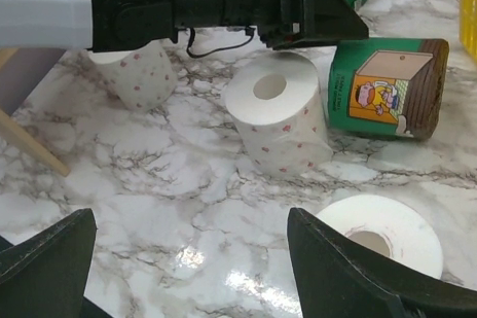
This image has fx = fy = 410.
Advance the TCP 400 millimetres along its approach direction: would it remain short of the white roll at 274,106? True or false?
False
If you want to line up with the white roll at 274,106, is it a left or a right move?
I'm going with right.
